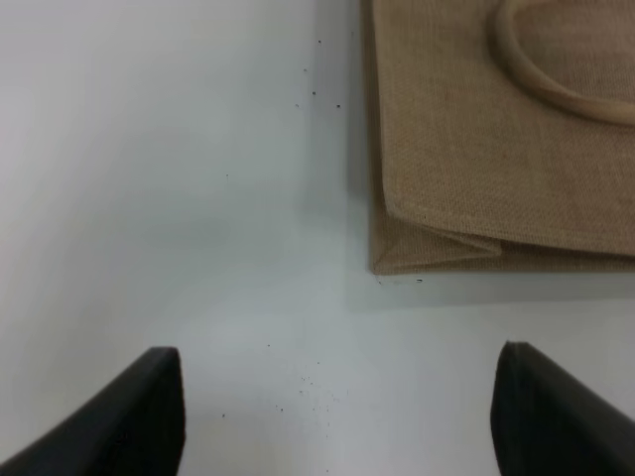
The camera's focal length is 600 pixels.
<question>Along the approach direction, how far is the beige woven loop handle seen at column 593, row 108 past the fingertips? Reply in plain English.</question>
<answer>Along the tool axis, the beige woven loop handle seen at column 593, row 108 sits beyond the tool tip by 32.6 cm.</answer>
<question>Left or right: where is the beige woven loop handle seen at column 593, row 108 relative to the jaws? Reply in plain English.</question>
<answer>The side of the gripper that the beige woven loop handle seen at column 593, row 108 is on is the right.</answer>
